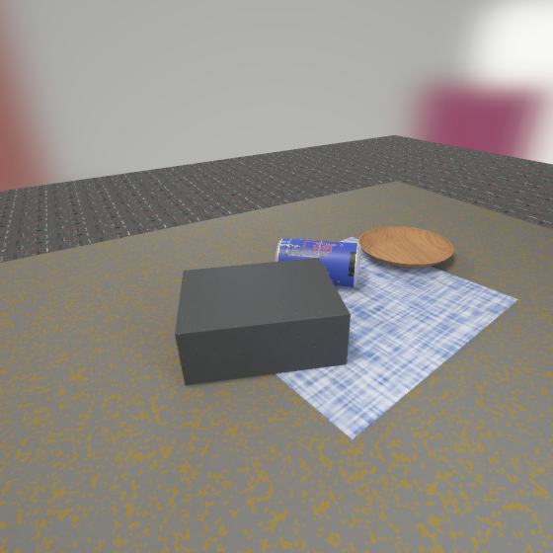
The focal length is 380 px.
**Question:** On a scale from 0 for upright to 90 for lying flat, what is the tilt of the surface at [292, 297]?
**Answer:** 90 deg.

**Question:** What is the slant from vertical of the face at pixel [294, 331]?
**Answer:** 0 deg.

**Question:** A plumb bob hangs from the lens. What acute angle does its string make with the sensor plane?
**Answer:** 29 deg.

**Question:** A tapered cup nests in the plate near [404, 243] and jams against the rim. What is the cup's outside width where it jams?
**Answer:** 15.2 cm.

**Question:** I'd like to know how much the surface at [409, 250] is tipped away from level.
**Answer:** 0 deg.

